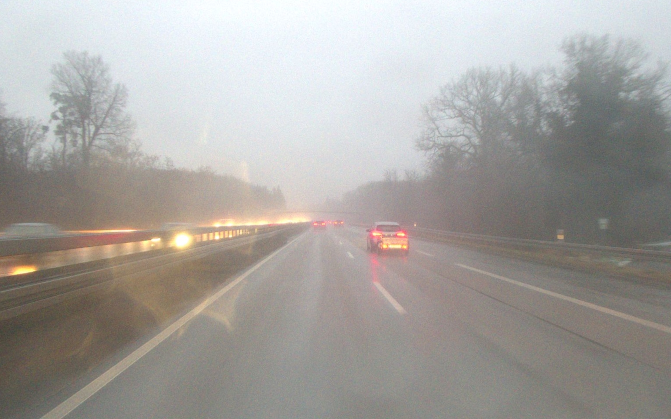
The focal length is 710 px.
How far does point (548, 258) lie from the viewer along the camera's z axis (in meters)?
30.8

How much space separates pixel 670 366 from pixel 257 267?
55.0 ft

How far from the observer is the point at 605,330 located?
10.2 meters

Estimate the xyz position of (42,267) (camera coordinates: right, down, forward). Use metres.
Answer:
(-3.83, 0.73, 9.27)

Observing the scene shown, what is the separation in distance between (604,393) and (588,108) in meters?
57.1

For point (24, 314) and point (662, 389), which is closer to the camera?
point (662, 389)

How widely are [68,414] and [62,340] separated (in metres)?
1.73

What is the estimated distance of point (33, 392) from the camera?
6013 millimetres

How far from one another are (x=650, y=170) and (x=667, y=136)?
3.68 metres

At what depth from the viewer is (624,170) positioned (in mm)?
73033

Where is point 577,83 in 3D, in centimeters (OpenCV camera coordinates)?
(1992, -986, 5849)

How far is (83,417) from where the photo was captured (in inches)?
223

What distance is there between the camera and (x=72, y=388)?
251 inches

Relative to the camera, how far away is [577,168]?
60.7m

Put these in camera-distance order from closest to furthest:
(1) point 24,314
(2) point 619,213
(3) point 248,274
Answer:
(1) point 24,314 < (3) point 248,274 < (2) point 619,213

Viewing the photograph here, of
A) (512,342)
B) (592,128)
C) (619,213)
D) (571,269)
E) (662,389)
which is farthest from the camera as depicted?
(619,213)

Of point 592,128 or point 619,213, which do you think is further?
point 619,213

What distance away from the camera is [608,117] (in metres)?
59.5

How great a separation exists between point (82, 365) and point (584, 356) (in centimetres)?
559

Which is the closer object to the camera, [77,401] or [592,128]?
[77,401]

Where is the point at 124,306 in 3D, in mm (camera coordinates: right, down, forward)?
(-3337, 1462, 11233)

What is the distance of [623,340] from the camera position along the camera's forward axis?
9.55 m

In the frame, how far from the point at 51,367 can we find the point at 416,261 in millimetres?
25875
